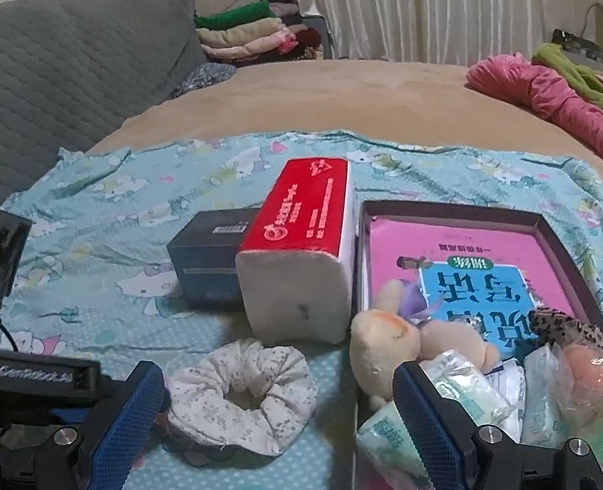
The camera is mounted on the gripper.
For the hello kitty sheet at <79, 249> and the floral scrunchie at <241, 395>, how much farther from the camera is the first? The hello kitty sheet at <79, 249> sits deeper in the scene than the floral scrunchie at <241, 395>, by 17.4 centimetres.
Check whether the distance from the camera to the plush bunny at <389, 332> exceeds 40 centimetres. No
Roughly how far is the floral scrunchie at <241, 395> from the hello kitty sheet at <79, 249> in the actual scene? In the real scene, the floral scrunchie at <241, 395> and the hello kitty sheet at <79, 249> are separated by 32.9 centimetres, point to point.
Camera-wise, the spot at pixel <482, 24> or the spot at pixel <325, 461>, which is closer? Of the spot at pixel <482, 24> and the spot at pixel <325, 461>, nearest the camera position is the spot at pixel <325, 461>.
depth of the spot at pixel <479, 236> The camera sees the spot at pixel <479, 236> at a depth of 34.1 centimetres.
